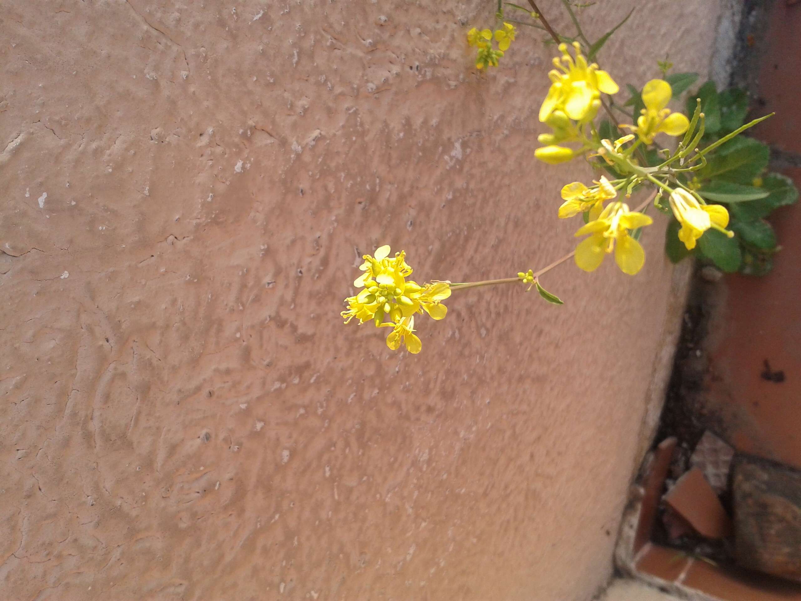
Which of the two, the green leaf at 731,192 or the yellow flower at 394,296, is further from the camera? Format: JSON -> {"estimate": "green leaf"}
Along its longest axis, how long is the yellow flower cluster at 571,102? In centimetres, please. Format: JSON -> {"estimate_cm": 4.5}
